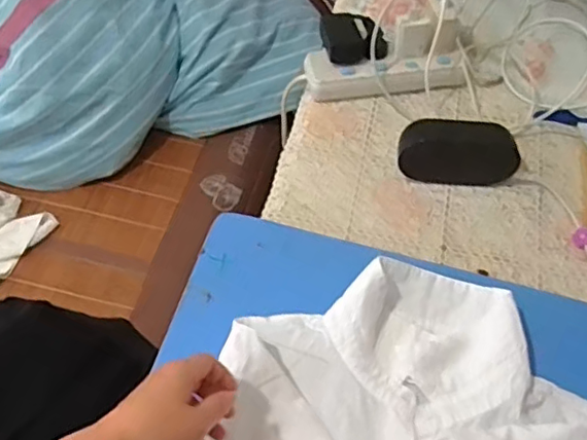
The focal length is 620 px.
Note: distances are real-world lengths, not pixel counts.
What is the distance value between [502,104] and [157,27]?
62.1cm

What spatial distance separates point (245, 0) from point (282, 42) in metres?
0.106

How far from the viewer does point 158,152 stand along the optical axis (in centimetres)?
119.4

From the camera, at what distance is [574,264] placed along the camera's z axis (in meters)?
0.699

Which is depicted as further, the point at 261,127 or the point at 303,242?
the point at 261,127

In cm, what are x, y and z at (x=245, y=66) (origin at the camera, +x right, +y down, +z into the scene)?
(-9.1, -29.2, 118.0)

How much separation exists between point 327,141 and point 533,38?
323mm

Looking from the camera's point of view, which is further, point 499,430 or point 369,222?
point 369,222

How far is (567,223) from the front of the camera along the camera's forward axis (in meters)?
0.727

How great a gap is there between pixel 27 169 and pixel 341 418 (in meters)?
0.769

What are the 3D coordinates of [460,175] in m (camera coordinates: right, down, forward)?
(0.198, -0.053, 0.736)

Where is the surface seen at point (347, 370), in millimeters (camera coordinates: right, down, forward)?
(52, 144, 594)

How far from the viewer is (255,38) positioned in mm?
1183

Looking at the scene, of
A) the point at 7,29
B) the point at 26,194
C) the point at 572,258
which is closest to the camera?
the point at 572,258

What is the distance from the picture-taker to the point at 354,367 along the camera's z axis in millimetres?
594

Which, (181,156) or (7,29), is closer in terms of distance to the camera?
(7,29)

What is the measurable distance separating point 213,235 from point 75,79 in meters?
0.514

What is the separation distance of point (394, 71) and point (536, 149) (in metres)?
0.204

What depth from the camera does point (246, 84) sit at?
118.8 centimetres

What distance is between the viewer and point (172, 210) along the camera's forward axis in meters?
1.120

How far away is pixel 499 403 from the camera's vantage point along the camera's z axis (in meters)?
0.568

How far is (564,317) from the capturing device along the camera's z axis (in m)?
0.660

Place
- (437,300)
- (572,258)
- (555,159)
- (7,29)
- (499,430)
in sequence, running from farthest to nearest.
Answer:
1. (7,29)
2. (555,159)
3. (572,258)
4. (437,300)
5. (499,430)
